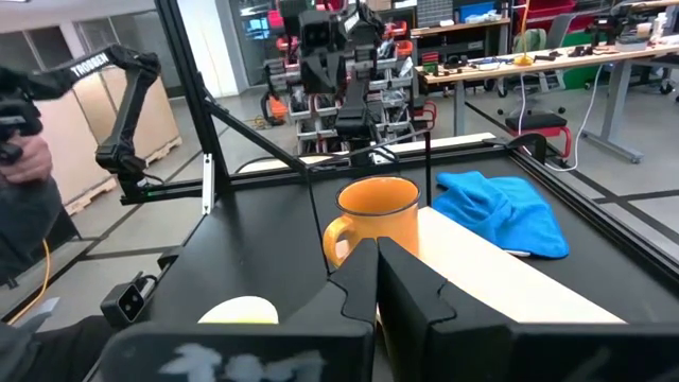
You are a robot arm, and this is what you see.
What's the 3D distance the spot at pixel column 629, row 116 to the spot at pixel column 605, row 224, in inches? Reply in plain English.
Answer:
It's about 130.9 inches.
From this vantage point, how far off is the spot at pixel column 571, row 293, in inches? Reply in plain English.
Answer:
About 14.4 inches.
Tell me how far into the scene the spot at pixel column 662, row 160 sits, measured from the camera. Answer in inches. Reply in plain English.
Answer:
Looks like 86.9 inches.
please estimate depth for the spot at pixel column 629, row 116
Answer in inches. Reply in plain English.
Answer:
The depth is 117.8 inches.
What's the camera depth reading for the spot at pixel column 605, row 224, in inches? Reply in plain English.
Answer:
I'd estimate 20.9 inches.
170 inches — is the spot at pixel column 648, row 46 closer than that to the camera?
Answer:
Yes.
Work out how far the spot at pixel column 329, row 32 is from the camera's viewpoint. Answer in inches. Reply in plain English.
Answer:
Depth: 21.4 inches.
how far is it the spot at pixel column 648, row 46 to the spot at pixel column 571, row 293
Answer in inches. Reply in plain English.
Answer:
~101.1 inches
